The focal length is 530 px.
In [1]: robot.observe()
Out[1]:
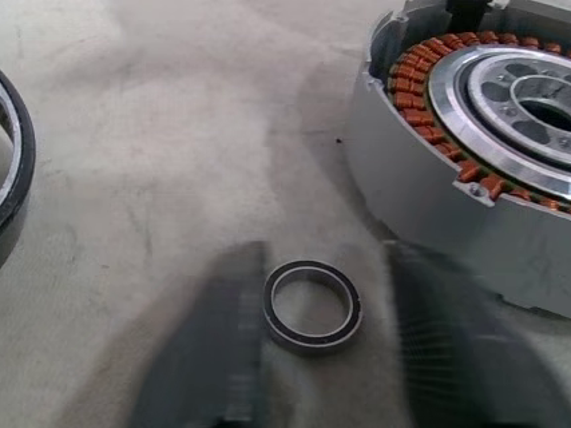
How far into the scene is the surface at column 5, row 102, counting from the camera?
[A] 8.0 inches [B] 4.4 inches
B
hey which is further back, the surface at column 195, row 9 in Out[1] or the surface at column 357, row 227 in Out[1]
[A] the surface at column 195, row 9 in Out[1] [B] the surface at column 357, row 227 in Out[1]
A
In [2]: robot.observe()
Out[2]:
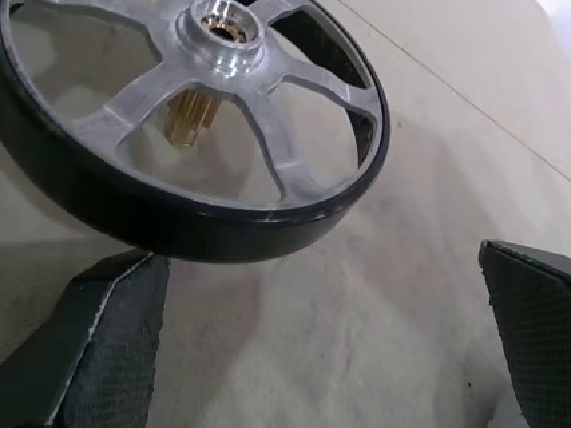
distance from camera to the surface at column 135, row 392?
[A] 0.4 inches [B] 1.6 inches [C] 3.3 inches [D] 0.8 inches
C
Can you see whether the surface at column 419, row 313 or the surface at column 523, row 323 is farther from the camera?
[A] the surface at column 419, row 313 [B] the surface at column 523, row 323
A
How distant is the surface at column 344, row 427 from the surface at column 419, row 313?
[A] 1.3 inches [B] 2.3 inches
B
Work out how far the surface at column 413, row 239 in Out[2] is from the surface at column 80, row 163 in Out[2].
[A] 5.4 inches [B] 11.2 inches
A
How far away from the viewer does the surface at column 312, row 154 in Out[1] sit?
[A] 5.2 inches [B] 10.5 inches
A
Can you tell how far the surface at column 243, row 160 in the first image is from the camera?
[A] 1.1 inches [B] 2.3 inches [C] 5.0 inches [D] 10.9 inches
C
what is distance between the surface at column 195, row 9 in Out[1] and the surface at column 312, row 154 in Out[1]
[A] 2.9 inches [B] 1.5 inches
A
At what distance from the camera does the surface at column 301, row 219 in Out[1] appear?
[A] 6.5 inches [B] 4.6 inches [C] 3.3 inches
B
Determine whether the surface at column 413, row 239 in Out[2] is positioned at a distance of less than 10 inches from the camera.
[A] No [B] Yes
B
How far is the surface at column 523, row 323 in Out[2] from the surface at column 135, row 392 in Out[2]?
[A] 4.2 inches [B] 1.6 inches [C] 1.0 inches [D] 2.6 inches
D
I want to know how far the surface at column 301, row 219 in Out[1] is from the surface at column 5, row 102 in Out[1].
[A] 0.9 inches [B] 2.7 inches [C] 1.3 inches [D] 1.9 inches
B
